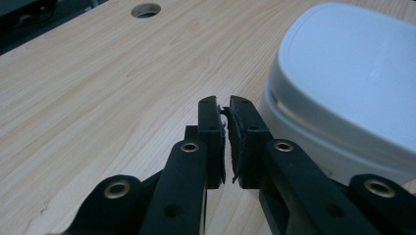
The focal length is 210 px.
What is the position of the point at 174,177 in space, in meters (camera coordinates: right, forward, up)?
(-0.009, 0.061, -0.017)

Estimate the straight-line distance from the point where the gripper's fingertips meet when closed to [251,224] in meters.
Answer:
0.09

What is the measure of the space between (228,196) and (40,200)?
159 millimetres

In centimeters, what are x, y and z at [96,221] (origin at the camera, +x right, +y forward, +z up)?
(-2.6, 4.9, -2.4)

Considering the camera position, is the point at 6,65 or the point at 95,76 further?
the point at 6,65

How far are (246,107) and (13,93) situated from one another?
29.9 cm

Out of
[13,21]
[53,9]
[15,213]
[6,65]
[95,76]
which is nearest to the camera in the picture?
[15,213]

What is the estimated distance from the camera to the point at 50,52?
29.9 cm

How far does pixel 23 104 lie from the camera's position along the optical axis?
24.6 cm

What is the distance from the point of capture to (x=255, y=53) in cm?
27.8

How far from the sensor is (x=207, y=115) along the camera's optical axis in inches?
3.83

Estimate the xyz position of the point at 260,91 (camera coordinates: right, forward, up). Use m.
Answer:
(0.059, 0.241, 0.030)

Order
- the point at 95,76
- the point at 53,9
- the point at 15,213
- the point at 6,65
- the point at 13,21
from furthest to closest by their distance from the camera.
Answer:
the point at 53,9 → the point at 13,21 → the point at 6,65 → the point at 95,76 → the point at 15,213

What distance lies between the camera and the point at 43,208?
176mm

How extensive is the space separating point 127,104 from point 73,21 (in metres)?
0.21

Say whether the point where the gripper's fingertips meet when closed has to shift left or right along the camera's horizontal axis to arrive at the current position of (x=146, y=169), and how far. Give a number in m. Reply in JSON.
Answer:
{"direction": "left", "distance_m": 0.065}

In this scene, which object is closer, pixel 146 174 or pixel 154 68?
pixel 146 174

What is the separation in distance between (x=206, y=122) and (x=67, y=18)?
76.80 inches

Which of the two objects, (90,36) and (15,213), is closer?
(15,213)

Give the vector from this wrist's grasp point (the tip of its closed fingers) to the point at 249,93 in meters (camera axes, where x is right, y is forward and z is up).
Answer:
(0.037, 0.126, 0.035)

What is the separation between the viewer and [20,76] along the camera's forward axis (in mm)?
273

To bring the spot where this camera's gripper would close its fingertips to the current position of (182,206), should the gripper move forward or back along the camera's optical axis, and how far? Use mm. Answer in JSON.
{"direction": "back", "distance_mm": 63}

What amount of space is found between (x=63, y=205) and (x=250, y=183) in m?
0.17

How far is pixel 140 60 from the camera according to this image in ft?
0.92

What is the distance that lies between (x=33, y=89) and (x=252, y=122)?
0.955 ft

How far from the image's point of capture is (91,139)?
214 millimetres

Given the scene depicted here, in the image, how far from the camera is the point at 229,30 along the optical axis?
308mm
